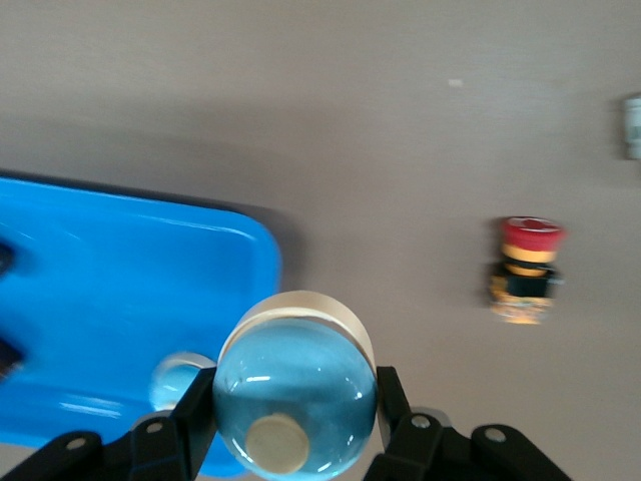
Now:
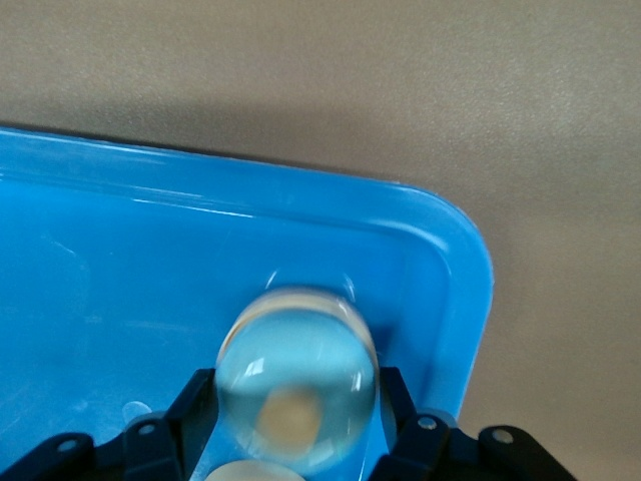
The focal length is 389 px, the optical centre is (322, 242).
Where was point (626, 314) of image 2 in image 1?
[368, 272]
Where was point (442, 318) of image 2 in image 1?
[259, 271]
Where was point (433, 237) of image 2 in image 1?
[247, 235]
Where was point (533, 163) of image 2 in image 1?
[309, 198]
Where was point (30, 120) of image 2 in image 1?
[67, 176]
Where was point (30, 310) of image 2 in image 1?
[67, 270]
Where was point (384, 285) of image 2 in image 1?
[244, 257]
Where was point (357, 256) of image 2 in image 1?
[229, 242]
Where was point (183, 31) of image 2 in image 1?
[140, 136]
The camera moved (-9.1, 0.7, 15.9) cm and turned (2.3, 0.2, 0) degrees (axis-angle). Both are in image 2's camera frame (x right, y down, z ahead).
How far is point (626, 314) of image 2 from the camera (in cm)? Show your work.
Match in image 1: (368, 272)
Lens distortion: small
With the camera's turn undone = (368, 272) rotated by (-2.3, -0.2, 0) degrees = (367, 288)
Disparity in x = 367 − 626 = -259 px
Pixels from centre = 367 − 322 = 45 px
Depth = (focal length × move right − pixels from centre × move ahead) / disparity = (389 × (-9.1) − 45 × 15.9) / (-259) = (-3539.9 − 715.5) / (-259) = -4255.4 / (-259) = 16.4 cm
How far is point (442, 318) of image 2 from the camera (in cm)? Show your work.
Match in image 1: (259, 271)
Lens distortion: small
With the camera's turn undone = (259, 271) rotated by (-2.3, -0.2, 0) degrees = (257, 287)
Disparity in x = 257 − 442 = -185 px
Pixels from centre = 257 − 322 = -65 px
Depth = (focal length × move right − pixels from centre × move ahead) / disparity = (389 × (-9.1) − (-65) × 15.9) / (-185) = (-3539.9 − (-1033.5)) / (-185) = -2506.4 / (-185) = 13.5 cm
